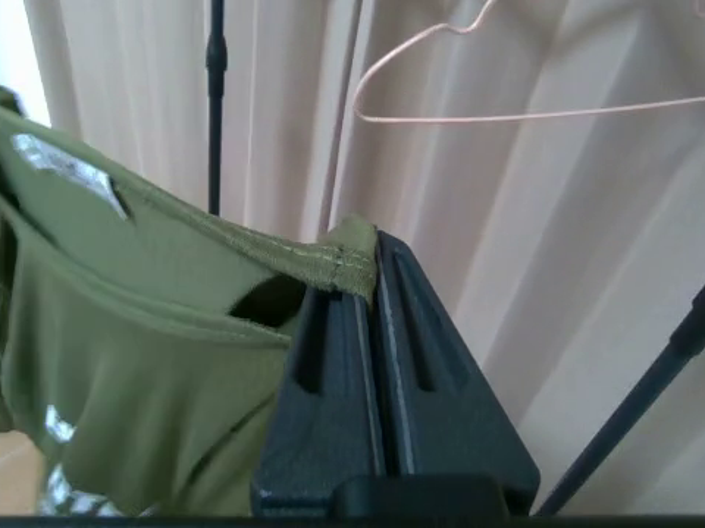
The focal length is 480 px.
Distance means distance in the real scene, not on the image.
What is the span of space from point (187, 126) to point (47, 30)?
0.509 metres

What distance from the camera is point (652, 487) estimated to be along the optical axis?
2.532 ft

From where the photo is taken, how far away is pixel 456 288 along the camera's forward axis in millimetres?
809

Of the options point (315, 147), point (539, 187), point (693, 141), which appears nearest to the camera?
point (693, 141)

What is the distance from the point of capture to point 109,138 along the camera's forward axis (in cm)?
124.5

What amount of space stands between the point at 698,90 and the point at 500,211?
263 mm

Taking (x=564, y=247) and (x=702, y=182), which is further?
(x=564, y=247)

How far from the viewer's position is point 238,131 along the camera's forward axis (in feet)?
3.080

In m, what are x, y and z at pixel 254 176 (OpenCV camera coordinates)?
(-0.191, -0.170, 0.935)

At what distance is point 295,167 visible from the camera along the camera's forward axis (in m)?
0.864

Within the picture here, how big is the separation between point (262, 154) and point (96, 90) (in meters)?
0.589

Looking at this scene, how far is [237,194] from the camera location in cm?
103.6

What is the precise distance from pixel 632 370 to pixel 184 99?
3.052ft

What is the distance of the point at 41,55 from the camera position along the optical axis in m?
1.216

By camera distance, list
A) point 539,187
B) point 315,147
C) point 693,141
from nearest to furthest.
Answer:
1. point 693,141
2. point 539,187
3. point 315,147

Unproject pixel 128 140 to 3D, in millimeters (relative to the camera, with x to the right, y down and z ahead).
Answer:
(-569, -315, 1195)

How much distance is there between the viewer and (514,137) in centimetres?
63.9

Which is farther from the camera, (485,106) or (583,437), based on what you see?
(583,437)

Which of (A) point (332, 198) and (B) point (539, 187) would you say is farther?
(A) point (332, 198)

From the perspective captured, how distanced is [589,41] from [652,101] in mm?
97

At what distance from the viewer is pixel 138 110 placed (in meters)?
1.064

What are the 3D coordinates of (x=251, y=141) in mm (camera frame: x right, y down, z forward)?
(-189, -230, 899)

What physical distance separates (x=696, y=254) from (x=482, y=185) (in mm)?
268
